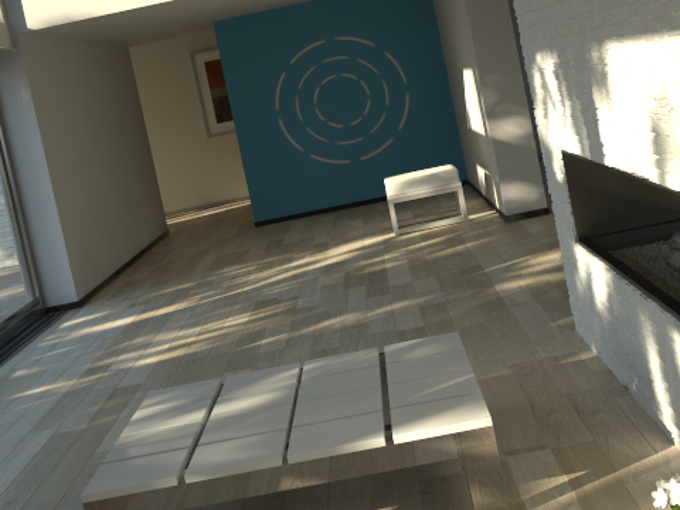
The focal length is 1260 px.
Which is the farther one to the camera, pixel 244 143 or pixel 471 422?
pixel 244 143

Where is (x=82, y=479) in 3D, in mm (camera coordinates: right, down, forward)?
(-1021, 889, 5000)

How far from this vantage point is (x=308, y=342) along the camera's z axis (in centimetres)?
677

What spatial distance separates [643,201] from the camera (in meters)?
5.22

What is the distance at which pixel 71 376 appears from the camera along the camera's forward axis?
7172mm

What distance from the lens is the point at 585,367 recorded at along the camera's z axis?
16.9ft

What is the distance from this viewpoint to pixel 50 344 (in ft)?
27.6

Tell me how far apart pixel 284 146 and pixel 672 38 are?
403 inches

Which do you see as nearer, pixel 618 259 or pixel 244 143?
pixel 618 259

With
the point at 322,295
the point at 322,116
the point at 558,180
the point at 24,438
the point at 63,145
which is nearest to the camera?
the point at 558,180

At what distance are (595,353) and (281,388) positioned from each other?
4.95ft

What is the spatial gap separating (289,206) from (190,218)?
3.06m

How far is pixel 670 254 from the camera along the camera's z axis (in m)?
4.60

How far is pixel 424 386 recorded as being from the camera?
163 inches

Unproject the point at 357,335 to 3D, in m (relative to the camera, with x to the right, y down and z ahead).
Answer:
(0.09, 0.42, 6.70)

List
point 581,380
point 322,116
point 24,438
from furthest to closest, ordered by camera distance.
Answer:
point 322,116 > point 24,438 > point 581,380

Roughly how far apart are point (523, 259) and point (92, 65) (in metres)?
5.82

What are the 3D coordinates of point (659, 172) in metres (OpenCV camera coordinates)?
(0.87, -0.23, 3.44)

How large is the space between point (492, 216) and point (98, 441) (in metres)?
5.41

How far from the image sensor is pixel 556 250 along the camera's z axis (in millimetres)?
8071

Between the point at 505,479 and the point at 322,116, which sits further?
the point at 322,116

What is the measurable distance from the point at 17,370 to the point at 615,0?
17.0 ft

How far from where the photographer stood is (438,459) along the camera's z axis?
367 centimetres
